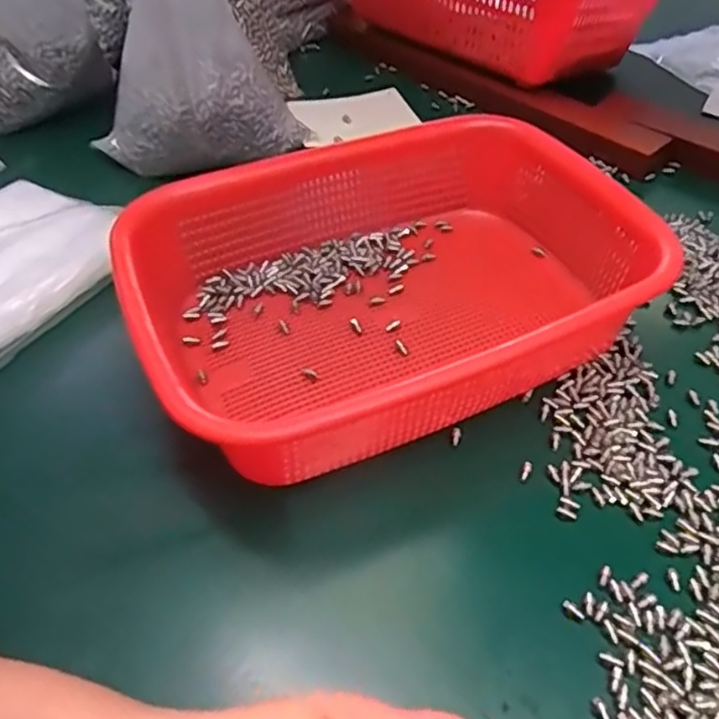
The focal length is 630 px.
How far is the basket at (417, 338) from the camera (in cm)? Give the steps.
Endpoints: (157, 400), (663, 219)
True span ~ 31.6 cm
Span in pixels = sqrt((663 - 157)**2 + (400 - 219)**2) = 537 px
Distance = focal length * true span / span in pixels = 630 * 31.6 / 537 = 37.1 cm
